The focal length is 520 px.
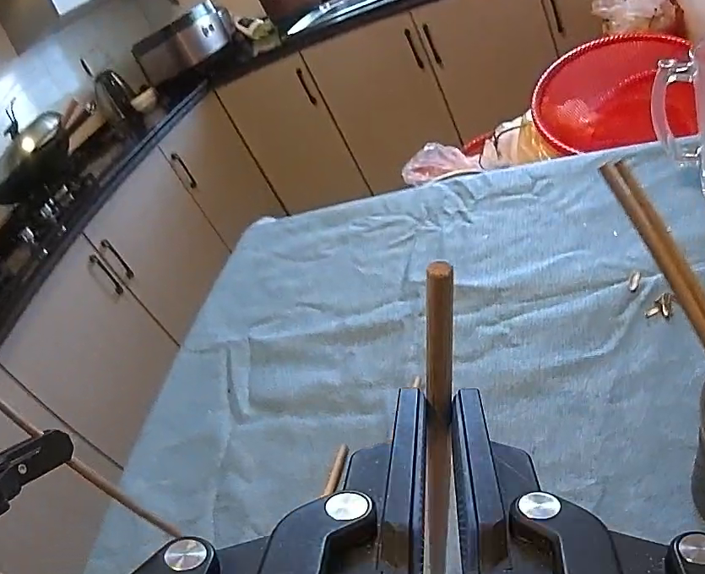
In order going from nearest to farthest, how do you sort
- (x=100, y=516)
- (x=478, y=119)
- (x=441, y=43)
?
(x=100, y=516)
(x=441, y=43)
(x=478, y=119)

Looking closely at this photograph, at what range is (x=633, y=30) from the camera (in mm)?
965

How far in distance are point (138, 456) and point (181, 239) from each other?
1043 millimetres

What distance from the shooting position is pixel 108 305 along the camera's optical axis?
1.19 meters

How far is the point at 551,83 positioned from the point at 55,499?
1309 mm

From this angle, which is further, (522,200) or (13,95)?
(13,95)

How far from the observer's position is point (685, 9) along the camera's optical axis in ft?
2.92

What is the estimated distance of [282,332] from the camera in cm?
54.7

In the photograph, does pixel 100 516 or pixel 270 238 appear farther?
pixel 100 516

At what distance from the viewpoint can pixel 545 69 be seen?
1334mm

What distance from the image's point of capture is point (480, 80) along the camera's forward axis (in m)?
1.41

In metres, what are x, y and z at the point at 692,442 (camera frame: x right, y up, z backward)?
(0.218, -0.105, -0.274)

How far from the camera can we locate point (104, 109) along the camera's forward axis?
1783 millimetres

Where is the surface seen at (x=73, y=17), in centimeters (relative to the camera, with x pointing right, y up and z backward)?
(-108.3, 97.2, -154.4)

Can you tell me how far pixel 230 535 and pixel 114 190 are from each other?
3.610 ft

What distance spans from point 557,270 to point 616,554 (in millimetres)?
406

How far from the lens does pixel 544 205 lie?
508 mm
